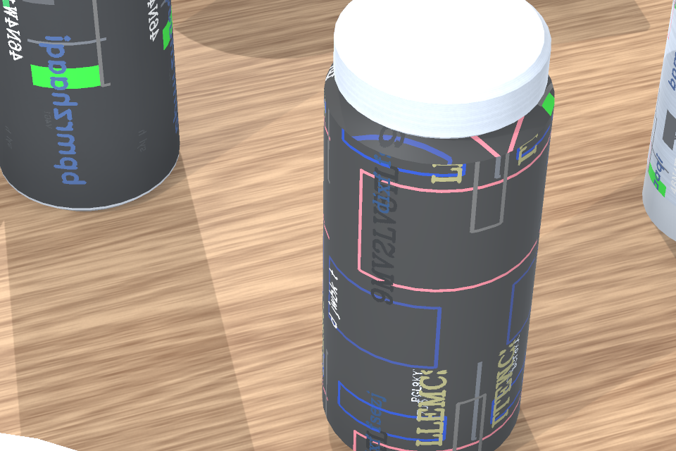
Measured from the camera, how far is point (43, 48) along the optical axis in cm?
60.0

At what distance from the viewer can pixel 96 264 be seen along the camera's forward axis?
0.633 m

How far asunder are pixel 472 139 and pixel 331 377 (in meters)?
0.112

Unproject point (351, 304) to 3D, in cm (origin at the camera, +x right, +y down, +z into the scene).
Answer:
(0.4, 2.3, 52.4)

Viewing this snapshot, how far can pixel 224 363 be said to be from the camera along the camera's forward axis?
599 millimetres

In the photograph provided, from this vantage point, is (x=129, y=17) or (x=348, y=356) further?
(x=129, y=17)

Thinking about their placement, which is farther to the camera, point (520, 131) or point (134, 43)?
point (134, 43)

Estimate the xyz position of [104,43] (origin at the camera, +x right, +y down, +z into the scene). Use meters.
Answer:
(-0.077, -0.060, 0.602)

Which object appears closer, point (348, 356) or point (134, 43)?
point (348, 356)

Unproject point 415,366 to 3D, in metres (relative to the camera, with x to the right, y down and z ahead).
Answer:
(0.022, 0.040, 0.526)

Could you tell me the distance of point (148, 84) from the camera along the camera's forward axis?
2.053 feet

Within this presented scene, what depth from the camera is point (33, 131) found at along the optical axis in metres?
0.627

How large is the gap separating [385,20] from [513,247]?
0.073m

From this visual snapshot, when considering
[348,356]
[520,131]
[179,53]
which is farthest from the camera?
[179,53]

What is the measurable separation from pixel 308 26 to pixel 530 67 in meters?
0.274

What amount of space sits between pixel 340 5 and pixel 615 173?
0.144m

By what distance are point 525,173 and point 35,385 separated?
0.625ft

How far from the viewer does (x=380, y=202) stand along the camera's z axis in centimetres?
49.0

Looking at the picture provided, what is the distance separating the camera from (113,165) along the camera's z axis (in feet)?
2.090

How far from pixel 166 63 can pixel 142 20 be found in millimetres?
29

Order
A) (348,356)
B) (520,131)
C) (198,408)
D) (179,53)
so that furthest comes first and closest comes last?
1. (179,53)
2. (198,408)
3. (348,356)
4. (520,131)

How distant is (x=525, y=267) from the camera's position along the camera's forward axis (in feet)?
1.703

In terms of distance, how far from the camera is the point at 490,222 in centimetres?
49.3
